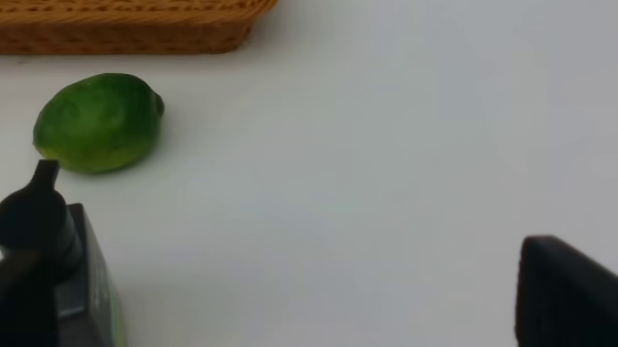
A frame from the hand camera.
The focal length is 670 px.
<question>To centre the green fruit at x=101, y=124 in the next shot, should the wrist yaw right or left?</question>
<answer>left</answer>
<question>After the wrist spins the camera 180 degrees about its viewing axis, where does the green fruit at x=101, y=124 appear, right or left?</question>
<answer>right</answer>
